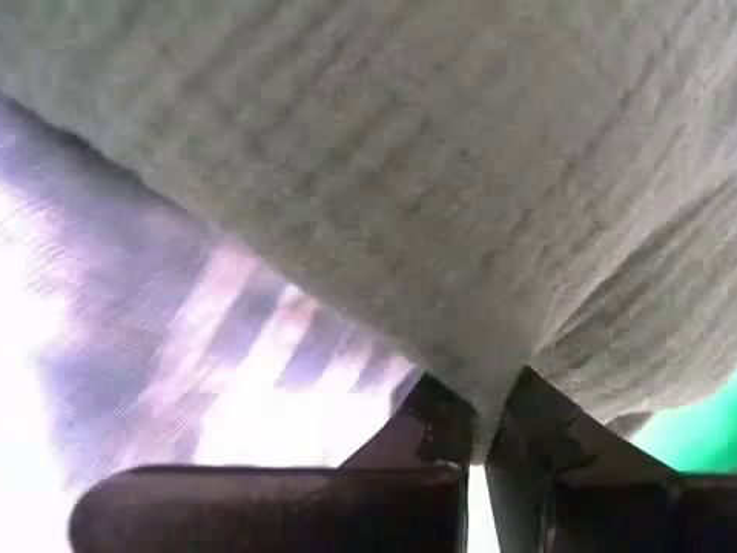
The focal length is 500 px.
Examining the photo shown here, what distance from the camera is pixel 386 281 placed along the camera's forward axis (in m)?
0.095

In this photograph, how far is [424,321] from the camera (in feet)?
0.312

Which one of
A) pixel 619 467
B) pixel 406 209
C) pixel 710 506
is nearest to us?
pixel 710 506

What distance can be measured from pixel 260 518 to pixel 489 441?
0.057 m

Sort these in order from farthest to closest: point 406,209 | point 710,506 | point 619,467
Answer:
point 406,209 > point 619,467 > point 710,506

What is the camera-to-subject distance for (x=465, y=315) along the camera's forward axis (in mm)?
95

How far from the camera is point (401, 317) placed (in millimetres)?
95

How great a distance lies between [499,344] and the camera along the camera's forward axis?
95 mm

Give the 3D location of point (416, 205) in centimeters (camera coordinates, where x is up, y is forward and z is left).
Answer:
(1.3, 9.3, -0.9)

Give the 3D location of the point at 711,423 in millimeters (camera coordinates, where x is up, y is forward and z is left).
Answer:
(-73, 229, -170)

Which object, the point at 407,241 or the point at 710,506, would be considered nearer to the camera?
the point at 710,506

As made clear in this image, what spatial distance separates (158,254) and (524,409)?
7.6 centimetres

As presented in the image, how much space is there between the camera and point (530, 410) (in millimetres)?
71

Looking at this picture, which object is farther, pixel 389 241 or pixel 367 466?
pixel 389 241

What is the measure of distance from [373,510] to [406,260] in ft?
0.207

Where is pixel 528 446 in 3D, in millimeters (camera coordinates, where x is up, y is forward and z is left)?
(-22, 63, -21)

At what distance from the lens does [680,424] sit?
0.227 metres

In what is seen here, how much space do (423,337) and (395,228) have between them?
2.1cm

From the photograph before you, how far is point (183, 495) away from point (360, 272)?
6.2cm

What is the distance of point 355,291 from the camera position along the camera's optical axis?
0.096 meters

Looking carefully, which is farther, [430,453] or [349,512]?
[430,453]

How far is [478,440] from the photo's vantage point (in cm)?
8.5
